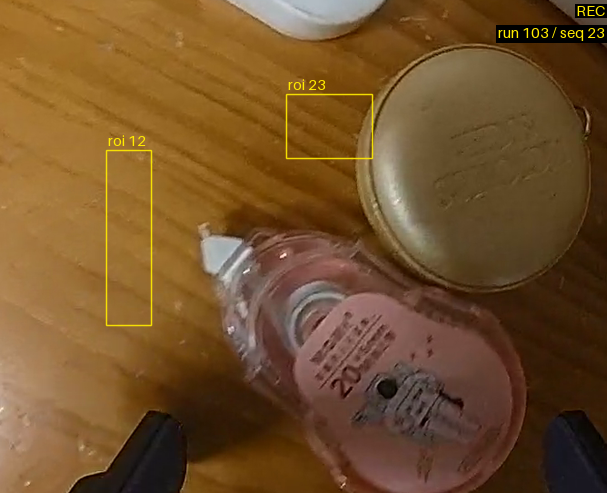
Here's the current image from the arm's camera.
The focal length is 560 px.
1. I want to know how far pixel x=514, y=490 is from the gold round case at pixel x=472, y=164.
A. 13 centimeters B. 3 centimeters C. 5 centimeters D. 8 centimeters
D
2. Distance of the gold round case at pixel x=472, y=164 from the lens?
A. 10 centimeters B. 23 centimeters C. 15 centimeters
A
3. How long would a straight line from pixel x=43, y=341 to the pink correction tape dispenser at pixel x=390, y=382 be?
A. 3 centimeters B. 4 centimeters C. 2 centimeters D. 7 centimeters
D
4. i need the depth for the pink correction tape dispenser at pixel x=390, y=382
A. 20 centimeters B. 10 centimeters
B
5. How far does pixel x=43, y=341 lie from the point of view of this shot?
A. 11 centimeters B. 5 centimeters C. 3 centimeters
A
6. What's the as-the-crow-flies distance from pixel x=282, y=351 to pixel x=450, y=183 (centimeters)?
4 centimeters
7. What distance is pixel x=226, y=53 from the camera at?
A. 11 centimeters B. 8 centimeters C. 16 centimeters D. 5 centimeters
A
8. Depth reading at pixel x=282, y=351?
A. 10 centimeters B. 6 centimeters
A
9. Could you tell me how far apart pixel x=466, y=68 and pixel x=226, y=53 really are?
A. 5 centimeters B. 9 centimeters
A
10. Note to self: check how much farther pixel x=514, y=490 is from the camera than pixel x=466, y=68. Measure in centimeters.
2 centimeters
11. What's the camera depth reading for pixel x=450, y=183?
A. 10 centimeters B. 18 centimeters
A
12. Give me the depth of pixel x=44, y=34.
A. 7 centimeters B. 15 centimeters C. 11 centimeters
C
